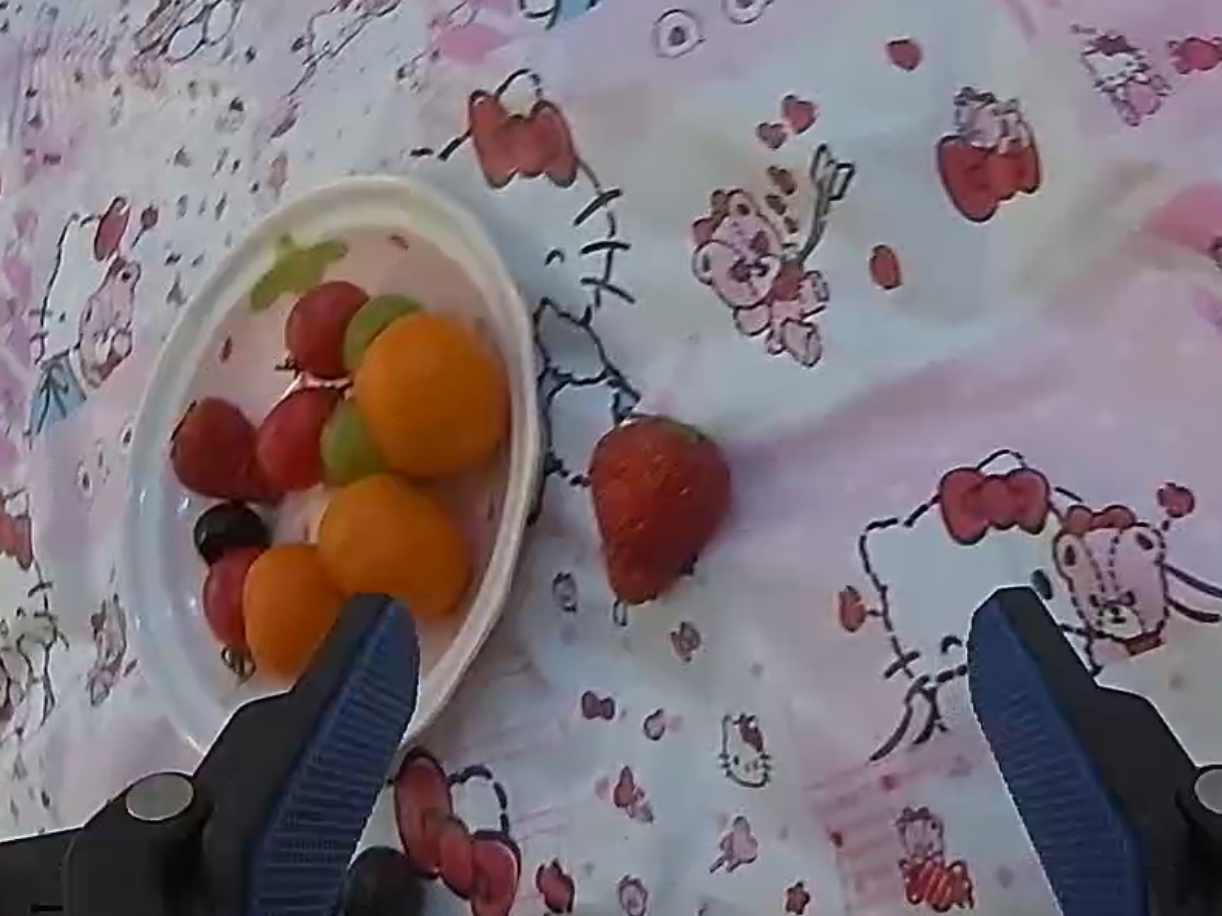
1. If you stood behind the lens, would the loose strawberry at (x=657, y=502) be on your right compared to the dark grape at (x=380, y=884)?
Yes.
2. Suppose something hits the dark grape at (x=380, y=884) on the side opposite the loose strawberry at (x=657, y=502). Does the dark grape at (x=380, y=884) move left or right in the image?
Right.
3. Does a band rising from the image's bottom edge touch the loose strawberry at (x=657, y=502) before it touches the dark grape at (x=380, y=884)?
No.
